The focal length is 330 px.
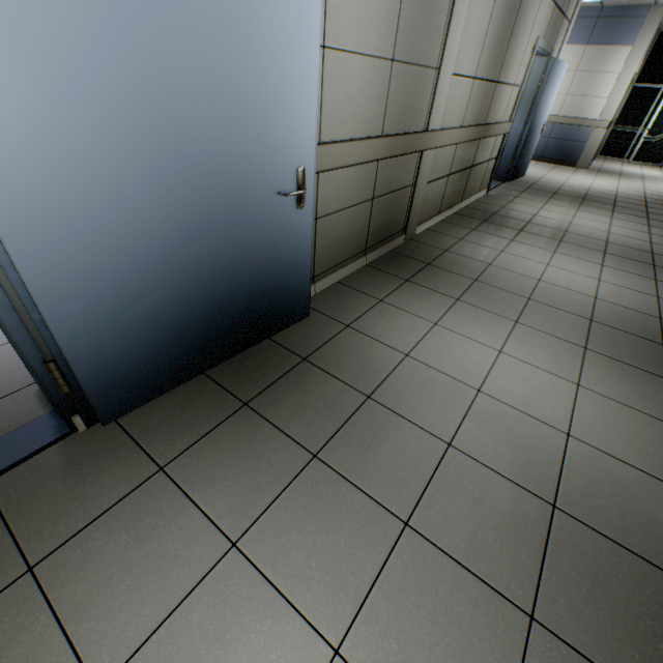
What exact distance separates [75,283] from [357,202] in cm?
218

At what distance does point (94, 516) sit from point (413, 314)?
90.9 inches

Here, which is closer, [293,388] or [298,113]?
[298,113]

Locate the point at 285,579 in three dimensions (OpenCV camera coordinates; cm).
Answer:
(-17, 91, 122)

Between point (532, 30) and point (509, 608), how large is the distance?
258 inches

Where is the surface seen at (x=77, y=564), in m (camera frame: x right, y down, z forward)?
(-0.93, 0.85, 1.21)

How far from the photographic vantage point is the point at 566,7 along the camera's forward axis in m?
5.43

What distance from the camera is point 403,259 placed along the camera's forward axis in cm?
356

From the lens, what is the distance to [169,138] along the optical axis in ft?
4.22

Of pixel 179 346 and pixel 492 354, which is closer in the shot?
pixel 179 346

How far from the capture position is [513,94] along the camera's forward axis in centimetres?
509

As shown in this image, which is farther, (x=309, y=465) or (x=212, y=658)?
(x=309, y=465)

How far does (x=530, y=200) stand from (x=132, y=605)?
729 cm

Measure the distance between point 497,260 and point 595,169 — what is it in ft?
28.9

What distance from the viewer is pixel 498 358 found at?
2334 mm

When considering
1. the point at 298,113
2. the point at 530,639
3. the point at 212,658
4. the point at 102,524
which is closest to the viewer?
the point at 212,658

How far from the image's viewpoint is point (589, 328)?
8.95ft

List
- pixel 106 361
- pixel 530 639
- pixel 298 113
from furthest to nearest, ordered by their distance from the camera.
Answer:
1. pixel 298 113
2. pixel 106 361
3. pixel 530 639

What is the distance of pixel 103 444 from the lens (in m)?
1.60

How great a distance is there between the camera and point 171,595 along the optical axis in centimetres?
116

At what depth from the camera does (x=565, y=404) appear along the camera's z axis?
2.03 meters

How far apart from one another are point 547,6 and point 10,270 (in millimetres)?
6981

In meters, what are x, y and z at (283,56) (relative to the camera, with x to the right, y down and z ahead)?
(-0.21, -1.22, 1.47)
